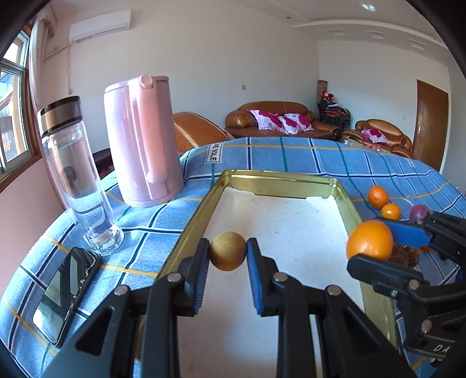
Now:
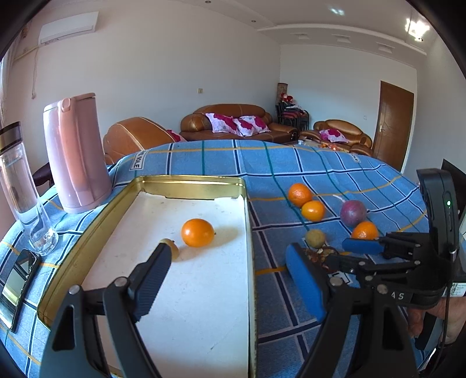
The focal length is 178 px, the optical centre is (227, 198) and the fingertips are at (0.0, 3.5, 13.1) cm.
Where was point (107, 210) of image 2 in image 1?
[204, 204]
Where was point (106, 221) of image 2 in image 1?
[201, 217]
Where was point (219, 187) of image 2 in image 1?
[311, 185]
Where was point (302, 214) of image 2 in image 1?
[382, 216]
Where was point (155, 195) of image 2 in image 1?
[243, 191]
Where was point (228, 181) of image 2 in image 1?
[321, 180]
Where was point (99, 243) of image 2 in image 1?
[193, 243]
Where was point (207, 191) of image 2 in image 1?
[299, 189]
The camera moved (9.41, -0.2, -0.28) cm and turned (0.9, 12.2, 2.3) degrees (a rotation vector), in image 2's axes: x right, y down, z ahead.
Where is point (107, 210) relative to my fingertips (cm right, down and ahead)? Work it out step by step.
In image 1: (204, 204)
Lens distortion: too large to triangulate
Estimated depth ≈ 21.0 cm
Right of the camera ≈ -16.9 cm
Down from the camera ≈ 1.6 cm
From the fingertips = (right, down, depth) − fingertips = (-16.9, 1.6, 21.0) − (0.0, 3.5, 13.1) = (-16.9, -1.9, 7.9) cm
Between the fingers? no
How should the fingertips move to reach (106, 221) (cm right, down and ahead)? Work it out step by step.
In image 1: (201, 217)
Lens distortion: too large to triangulate
Estimated depth ≈ 20.5 cm
Right of the camera ≈ -17.0 cm
Down from the camera ≈ 3.1 cm
From the fingertips = (right, down, depth) − fingertips = (-17.0, 3.1, 20.5) − (0.0, 3.5, 13.1) = (-17.0, -0.4, 7.4) cm
Between the fingers? no
